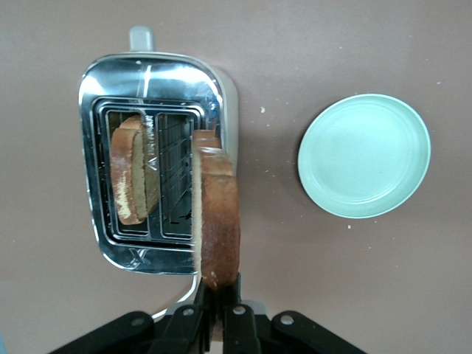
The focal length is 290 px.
Please work out how wide the mint-green plate is. (in centimetres)
Around 19.9 cm

Quick question, how long is the bread located at [135, 181]? (in centimetres)
Around 10.4 cm

What's farther from the viewpoint: the bread located at [135, 181] or the mint-green plate?
The mint-green plate

